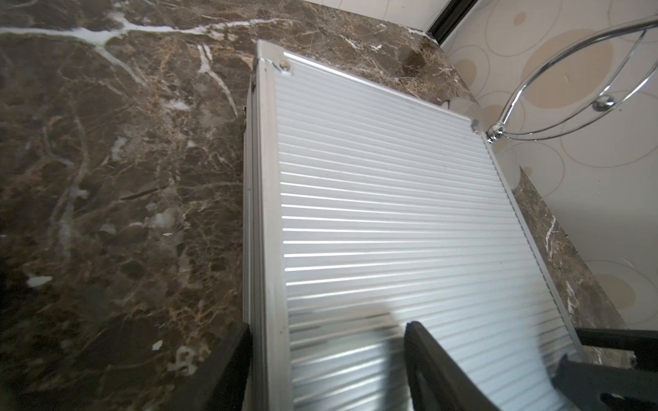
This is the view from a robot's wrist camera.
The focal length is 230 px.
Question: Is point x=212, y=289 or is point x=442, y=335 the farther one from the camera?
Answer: Point x=212, y=289

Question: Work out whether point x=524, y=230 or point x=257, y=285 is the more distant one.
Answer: Point x=524, y=230

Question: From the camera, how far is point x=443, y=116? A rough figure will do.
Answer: Around 19 cm

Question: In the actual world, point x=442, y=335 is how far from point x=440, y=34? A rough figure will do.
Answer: Around 57 cm

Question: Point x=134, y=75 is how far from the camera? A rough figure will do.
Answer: Around 16 cm

